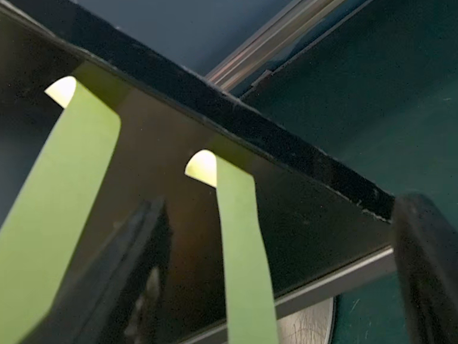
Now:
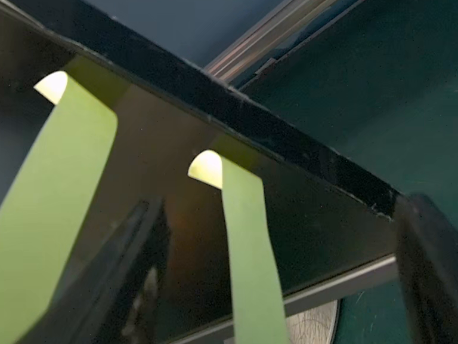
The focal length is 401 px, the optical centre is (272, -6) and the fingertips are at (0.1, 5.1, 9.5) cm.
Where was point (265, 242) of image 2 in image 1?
[258, 240]
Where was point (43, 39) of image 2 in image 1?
[54, 46]
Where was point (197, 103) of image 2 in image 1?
[194, 105]
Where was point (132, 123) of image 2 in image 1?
[133, 124]
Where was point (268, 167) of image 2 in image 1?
[260, 166]
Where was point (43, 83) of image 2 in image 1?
[53, 88]
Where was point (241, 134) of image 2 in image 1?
[235, 134]
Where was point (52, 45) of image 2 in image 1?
[62, 52]
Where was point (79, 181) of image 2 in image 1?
[84, 181]
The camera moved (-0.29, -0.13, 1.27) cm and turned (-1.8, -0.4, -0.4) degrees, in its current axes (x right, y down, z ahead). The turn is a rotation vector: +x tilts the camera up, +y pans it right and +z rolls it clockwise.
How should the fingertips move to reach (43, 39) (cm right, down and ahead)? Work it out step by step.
In image 1: (54, 46)
Lens distortion: small
Without the rotation = (54, 46) rotated by (1.8, 0.4, 0.4) degrees = (58, 32)
Disparity in x = 58 − 43 = 15 px
Pixels from centre = 58 − 272 = -214 px
Depth = (focal length × move right − pixels from centre × move ahead) ÷ disparity = (401 × (-0.29) − (-214) × 1.27) ÷ 15 = (-116.29 − (-271.78)) ÷ 15 = 155.49 ÷ 15 = 10.4 cm
Right of the camera = (x − centre x) × depth ÷ focal length = (43 − 272) × 10.4 ÷ 401 = -5.9 cm
Down from the camera = (y − centre y) × depth ÷ focal length = (39 − (-6)) × 10.4 ÷ 401 = 1.2 cm
Offset = (right, down, depth) − fingertips = (-5.9, 1.2, 10.4) − (0.1, 5.1, 9.5) = (-6.0, -3.9, 0.9) cm
Between the fingers? no
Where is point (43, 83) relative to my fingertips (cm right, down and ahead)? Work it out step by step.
In image 1: (53, 88)
Lens distortion: small
Without the rotation = (53, 88) rotated by (1.8, 0.4, 0.4) degrees = (57, 73)
Disparity in x = 57 − 43 = 14 px
Pixels from centre = 57 − 272 = -215 px
Depth = (focal length × move right − pixels from centre × move ahead) ÷ disparity = (401 × (-0.29) − (-215) × 1.27) ÷ 14 = (-116.29 − (-273.05)) ÷ 14 = 156.76 ÷ 14 = 11.2 cm
Right of the camera ≈ -6.4 cm
Down from the camera ≈ 2.3 cm
Offset = (right, down, depth) − fingertips = (-6.4, 2.3, 11.2) − (0.1, 5.1, 9.5) = (-6.5, -2.8, 1.7) cm
Between the fingers? no
